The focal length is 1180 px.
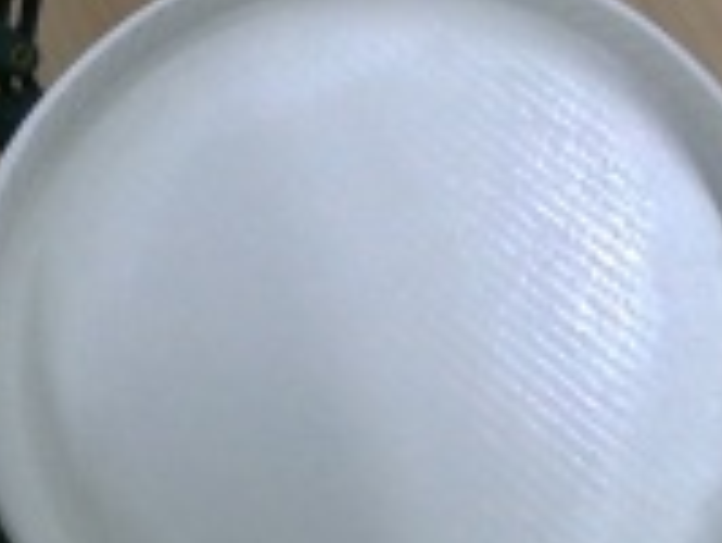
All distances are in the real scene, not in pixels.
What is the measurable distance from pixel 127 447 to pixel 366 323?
0.059ft

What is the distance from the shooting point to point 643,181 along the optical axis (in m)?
0.083

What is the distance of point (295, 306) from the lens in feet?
0.261

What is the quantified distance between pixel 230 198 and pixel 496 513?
28 millimetres

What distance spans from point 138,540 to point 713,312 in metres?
0.041

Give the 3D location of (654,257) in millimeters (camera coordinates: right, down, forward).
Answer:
(20, -1, 82)

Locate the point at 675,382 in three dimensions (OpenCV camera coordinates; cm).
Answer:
(2.1, 0.7, 8.0)

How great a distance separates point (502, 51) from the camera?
84 millimetres

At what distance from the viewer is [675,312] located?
0.266 feet

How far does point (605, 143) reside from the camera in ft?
0.274

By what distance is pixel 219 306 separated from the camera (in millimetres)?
79

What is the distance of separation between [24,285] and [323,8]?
0.094 ft

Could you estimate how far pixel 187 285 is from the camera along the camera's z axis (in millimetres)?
80

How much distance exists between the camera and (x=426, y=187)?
3.23 inches

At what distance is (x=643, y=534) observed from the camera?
3.01 inches

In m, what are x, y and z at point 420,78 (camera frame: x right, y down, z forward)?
(0.004, -0.014, 0.084)
